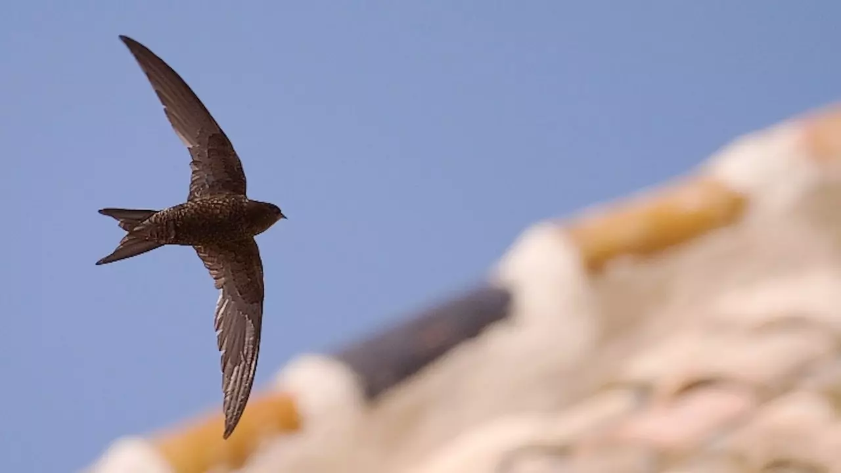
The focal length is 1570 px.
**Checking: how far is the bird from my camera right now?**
~1.37 m

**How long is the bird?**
~0.36 m

